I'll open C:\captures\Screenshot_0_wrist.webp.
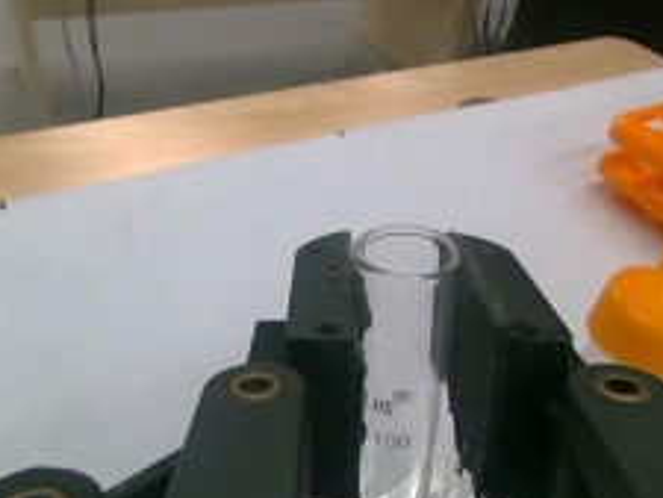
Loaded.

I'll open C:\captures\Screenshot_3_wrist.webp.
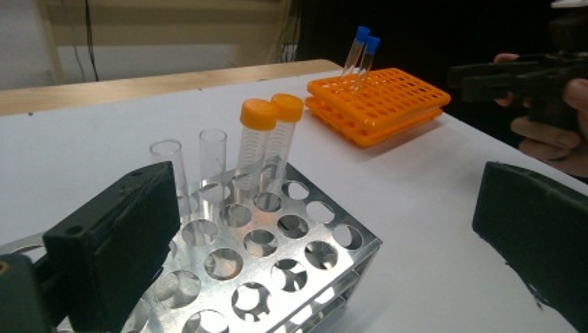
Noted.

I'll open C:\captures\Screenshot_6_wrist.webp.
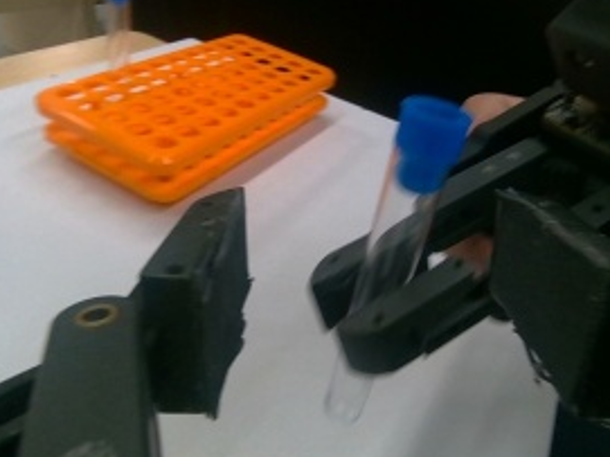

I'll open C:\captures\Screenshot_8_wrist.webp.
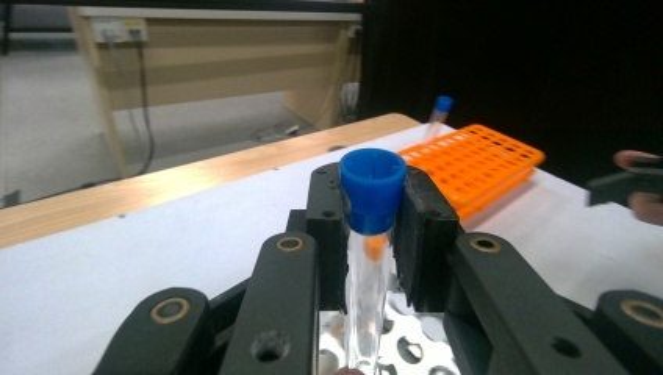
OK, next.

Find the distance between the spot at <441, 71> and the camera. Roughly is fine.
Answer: 1345 millimetres.
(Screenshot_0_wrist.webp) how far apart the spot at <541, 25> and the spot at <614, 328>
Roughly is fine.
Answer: 1524 millimetres.
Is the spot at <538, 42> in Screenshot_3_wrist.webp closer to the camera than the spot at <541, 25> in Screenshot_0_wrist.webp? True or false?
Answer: True.
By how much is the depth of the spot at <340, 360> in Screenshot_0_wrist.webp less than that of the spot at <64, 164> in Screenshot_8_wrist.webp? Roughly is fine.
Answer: 1533 millimetres.
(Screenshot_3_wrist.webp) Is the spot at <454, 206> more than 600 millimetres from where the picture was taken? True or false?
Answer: False.
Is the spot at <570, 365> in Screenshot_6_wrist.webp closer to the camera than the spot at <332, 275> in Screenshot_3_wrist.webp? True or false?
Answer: True.
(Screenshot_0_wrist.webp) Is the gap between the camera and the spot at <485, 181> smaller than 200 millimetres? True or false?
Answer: False.
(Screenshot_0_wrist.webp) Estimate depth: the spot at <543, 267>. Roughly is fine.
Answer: 326 millimetres.
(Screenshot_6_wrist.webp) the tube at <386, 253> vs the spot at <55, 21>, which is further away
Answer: The spot at <55, 21>.
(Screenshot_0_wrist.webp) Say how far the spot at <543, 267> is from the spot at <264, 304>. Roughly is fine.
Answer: 145 millimetres.
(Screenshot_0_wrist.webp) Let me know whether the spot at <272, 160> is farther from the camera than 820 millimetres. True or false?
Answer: False.
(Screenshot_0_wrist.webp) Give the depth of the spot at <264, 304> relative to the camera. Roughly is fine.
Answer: 285 millimetres.
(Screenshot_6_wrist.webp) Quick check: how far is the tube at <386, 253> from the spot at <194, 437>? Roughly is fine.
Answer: 152 millimetres.
